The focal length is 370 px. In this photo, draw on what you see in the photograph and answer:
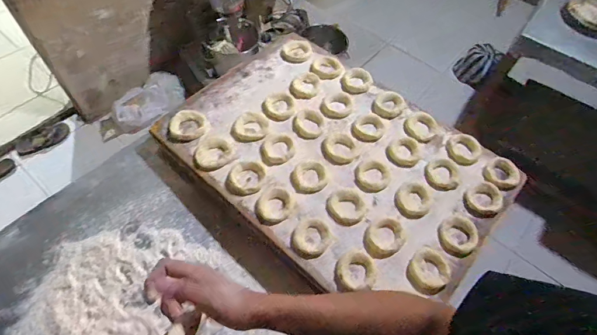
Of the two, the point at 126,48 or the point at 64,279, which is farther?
the point at 126,48

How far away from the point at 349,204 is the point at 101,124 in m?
1.718

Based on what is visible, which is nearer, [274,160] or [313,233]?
[313,233]

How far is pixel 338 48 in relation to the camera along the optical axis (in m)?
2.295

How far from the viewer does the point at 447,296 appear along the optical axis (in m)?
0.578

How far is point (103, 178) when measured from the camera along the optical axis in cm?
68.2

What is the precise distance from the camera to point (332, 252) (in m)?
0.585

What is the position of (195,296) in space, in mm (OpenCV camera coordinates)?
(-105, 132, 372)

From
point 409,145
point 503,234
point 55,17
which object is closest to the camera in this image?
point 503,234

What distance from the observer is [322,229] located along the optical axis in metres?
0.609

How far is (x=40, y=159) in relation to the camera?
178.7 centimetres

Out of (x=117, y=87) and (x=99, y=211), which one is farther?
(x=117, y=87)

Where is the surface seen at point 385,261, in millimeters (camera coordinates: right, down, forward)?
(139, 150, 585)

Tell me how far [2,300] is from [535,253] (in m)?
0.868

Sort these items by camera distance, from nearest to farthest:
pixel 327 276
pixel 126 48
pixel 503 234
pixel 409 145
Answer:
pixel 327 276, pixel 503 234, pixel 409 145, pixel 126 48

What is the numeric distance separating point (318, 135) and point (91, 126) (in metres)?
1.629

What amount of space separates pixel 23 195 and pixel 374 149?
1787mm

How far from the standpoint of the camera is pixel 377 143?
708 millimetres

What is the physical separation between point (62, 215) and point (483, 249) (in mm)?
734

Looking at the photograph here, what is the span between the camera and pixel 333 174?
66.2 centimetres

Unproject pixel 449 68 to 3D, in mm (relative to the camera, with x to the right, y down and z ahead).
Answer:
(778, -510, 1882)

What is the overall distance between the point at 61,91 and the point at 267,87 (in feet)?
5.278

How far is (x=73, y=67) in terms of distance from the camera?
1.790m
